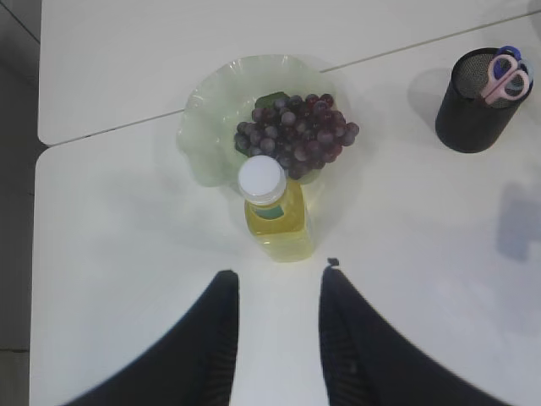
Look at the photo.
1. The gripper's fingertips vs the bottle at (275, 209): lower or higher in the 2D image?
In the 2D image, the gripper's fingertips appear lower than the bottle at (275, 209).
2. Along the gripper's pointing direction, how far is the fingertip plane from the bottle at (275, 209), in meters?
It's 0.249 meters.
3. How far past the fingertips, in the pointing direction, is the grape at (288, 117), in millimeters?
Something like 413 millimeters.
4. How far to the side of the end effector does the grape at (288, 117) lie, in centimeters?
Roughly 1.7 centimeters right.
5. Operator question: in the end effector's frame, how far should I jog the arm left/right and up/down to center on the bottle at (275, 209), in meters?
Move 0.001 meters left and 0.077 meters down.
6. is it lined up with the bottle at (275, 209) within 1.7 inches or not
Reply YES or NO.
NO
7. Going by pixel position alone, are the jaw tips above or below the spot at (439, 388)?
In the image, the jaw tips are above the spot at (439, 388).
